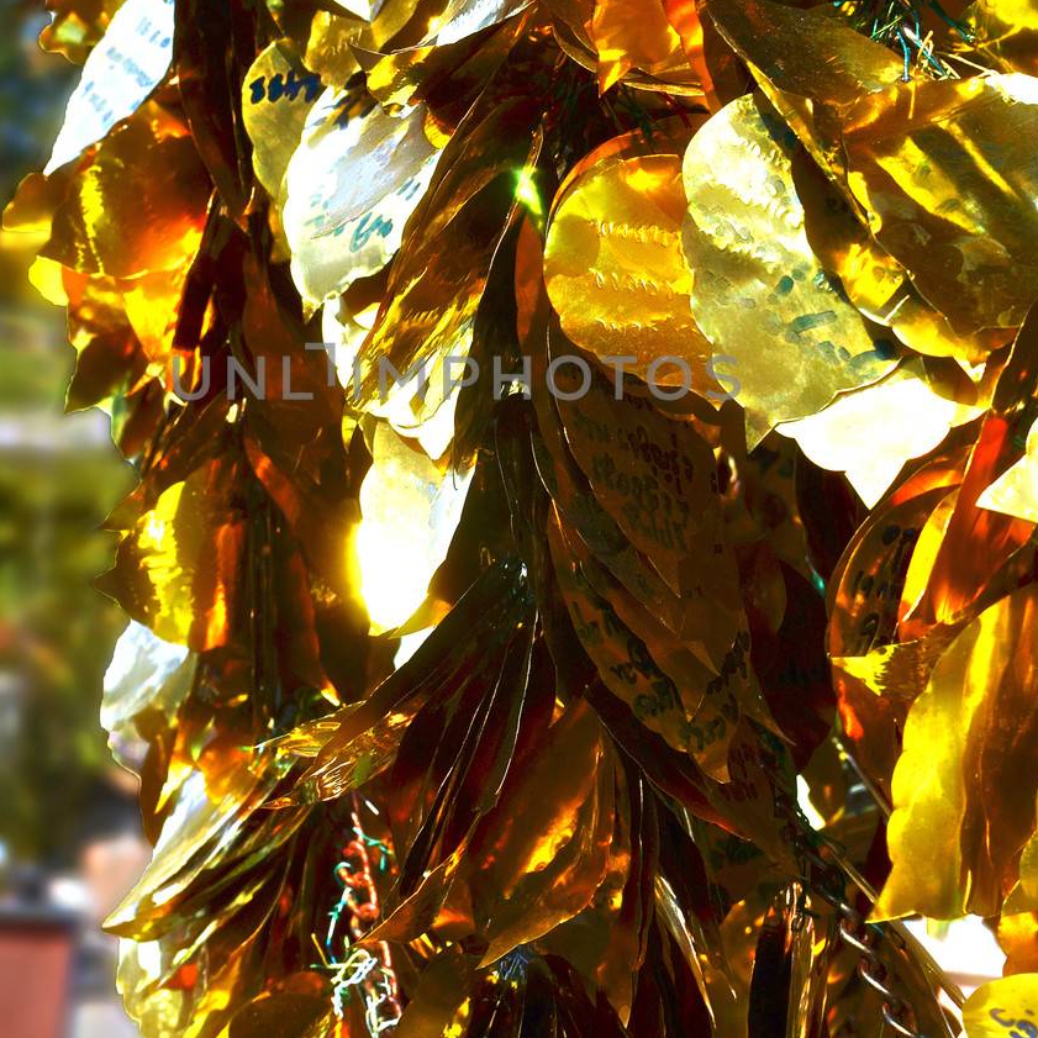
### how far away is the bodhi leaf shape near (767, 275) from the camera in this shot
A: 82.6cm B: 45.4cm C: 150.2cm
A: 82.6cm

